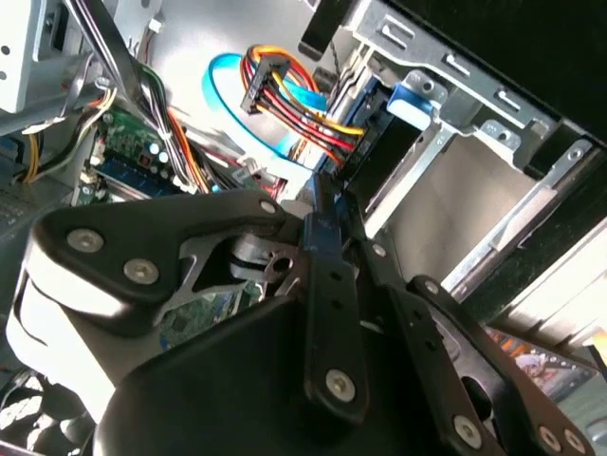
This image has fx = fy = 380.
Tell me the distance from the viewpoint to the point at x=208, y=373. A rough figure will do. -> around 64 mm
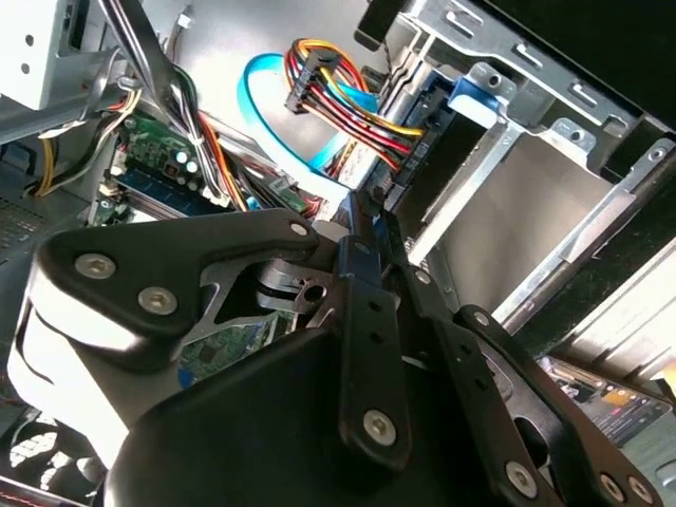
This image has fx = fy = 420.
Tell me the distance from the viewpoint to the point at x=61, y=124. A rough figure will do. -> around 223 mm
